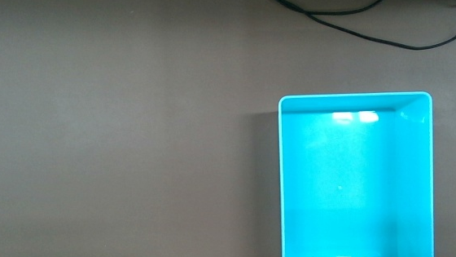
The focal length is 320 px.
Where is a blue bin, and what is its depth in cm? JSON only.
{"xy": [356, 151], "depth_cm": 59.2}
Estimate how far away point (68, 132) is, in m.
0.60
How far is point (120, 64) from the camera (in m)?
0.59
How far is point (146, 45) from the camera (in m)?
0.59
